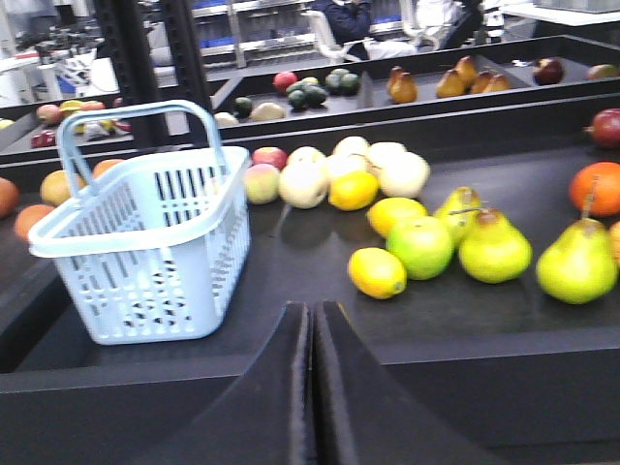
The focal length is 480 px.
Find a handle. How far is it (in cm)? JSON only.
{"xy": [72, 159], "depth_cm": 58.1}
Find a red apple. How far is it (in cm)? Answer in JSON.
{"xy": [48, 113], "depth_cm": 177.4}
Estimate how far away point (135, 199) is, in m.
0.715
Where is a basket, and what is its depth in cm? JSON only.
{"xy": [147, 244], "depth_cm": 46.2}
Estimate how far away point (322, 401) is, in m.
0.095
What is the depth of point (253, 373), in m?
0.084
